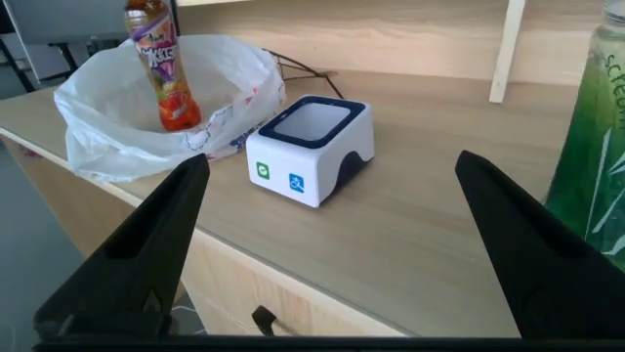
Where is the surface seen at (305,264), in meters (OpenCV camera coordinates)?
(-0.004, 0.072, 0.262)

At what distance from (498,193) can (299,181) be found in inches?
8.51

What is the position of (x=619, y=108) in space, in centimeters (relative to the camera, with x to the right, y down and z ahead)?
(14.3, -3.2, 14.5)

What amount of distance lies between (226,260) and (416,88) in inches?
16.94

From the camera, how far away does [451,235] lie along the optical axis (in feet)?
0.871

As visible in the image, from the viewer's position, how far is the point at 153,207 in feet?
0.285

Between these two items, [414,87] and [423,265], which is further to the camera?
[414,87]

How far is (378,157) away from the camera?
1.236 feet

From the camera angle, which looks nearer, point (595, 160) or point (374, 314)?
point (595, 160)

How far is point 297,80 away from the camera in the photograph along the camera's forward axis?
2.206 ft

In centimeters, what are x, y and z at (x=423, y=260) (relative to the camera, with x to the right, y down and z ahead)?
(8.9, 6.5, 24.8)

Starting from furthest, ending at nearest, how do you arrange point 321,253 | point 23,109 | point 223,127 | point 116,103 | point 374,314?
point 23,109
point 116,103
point 223,127
point 321,253
point 374,314

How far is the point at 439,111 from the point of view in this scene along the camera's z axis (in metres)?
0.465

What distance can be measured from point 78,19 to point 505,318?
109.6 cm

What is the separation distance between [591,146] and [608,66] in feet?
0.130

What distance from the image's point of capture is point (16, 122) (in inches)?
27.10

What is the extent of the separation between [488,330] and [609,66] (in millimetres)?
160

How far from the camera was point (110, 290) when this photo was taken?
6.4 cm

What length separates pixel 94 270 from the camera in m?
0.068

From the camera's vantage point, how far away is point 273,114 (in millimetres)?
474

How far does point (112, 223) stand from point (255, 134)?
102.1 centimetres

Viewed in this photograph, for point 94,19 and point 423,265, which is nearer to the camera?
point 423,265

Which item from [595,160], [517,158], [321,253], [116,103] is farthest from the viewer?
[116,103]
